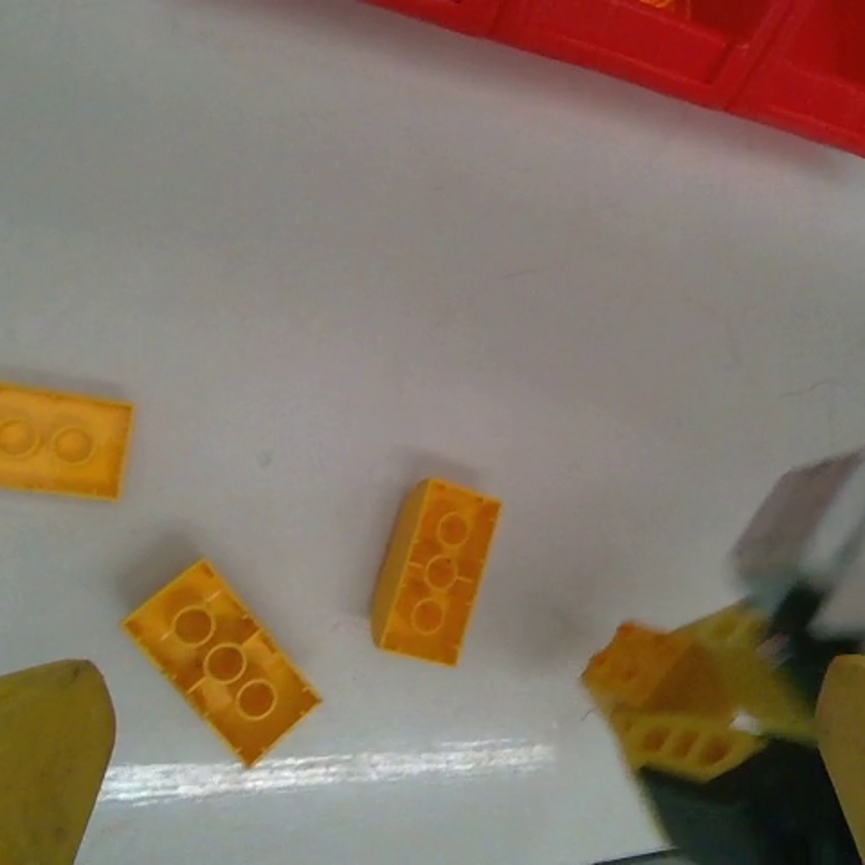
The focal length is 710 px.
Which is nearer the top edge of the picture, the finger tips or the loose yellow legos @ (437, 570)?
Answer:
the loose yellow legos @ (437, 570)
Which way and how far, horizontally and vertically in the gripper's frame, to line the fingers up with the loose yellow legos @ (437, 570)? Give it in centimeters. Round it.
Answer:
left: 1 cm, down: 9 cm
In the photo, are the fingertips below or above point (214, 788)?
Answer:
above
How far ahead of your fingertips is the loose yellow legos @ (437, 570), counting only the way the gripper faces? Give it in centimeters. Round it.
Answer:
14 cm
